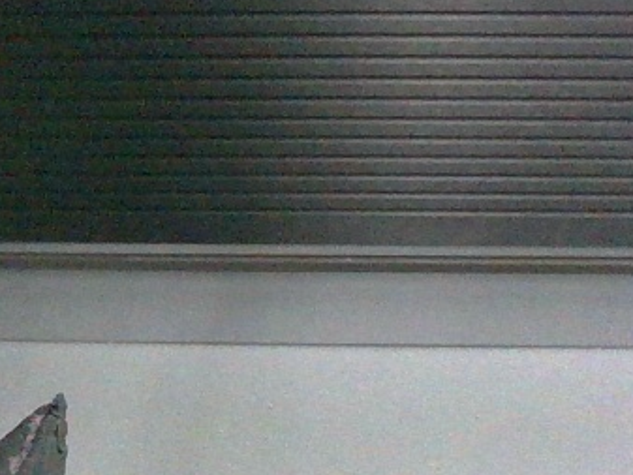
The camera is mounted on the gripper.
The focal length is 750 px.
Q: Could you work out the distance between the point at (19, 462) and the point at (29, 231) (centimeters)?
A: 87.8 centimetres.
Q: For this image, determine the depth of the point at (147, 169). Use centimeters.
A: 85.9 centimetres.
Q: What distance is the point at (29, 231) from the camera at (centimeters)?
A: 90.4 centimetres.
